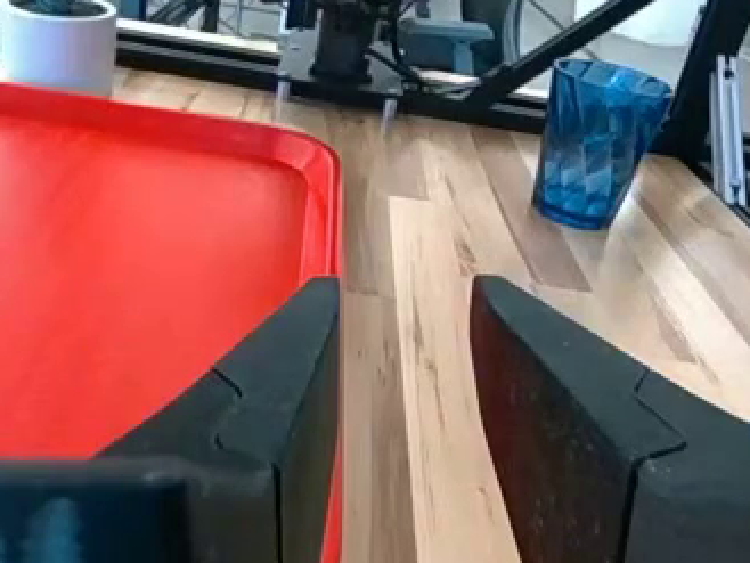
For someone standing behind the camera and looking the same way, is the blue cup to their right or left? Answer: right
Which way should the gripper drift, right or left, to bump into the blue cup? Answer: right
